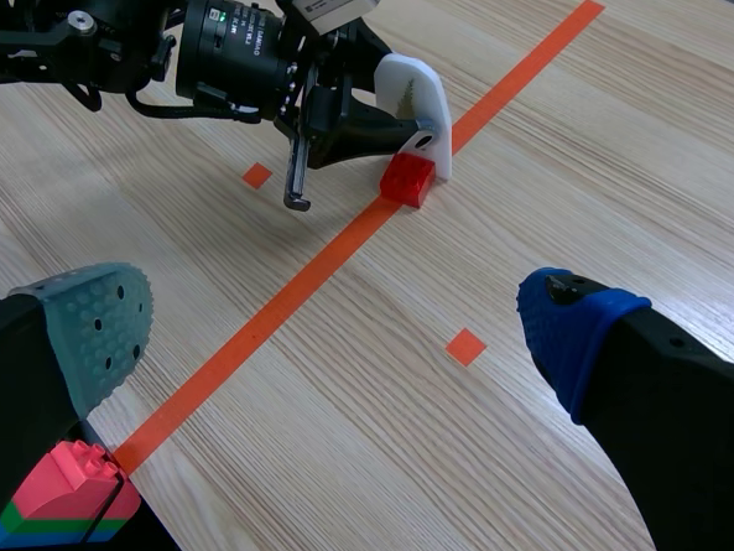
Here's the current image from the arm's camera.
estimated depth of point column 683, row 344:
7.5 centimetres
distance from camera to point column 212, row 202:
40.0 centimetres
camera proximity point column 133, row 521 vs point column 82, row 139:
Point column 133, row 521
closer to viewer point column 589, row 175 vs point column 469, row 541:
Point column 469, row 541
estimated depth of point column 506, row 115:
39.8 centimetres
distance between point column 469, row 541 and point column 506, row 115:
31.7 centimetres
